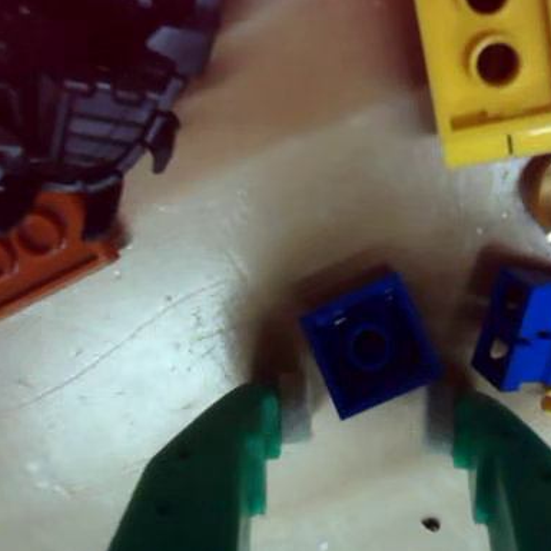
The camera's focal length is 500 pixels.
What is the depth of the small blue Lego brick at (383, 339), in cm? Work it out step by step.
Actual span ~ 2.7 cm
Opposite edges: (319, 368), (421, 322)
Span in pixels = sqrt((421 - 319)**2 + (368 - 322)**2) = 112 px
Depth = focal length * actual span / span in pixels = 500 * 2.7 / 112 = 12.1 cm
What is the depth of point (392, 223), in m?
0.121
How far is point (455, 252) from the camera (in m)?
0.123
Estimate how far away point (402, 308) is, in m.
0.118
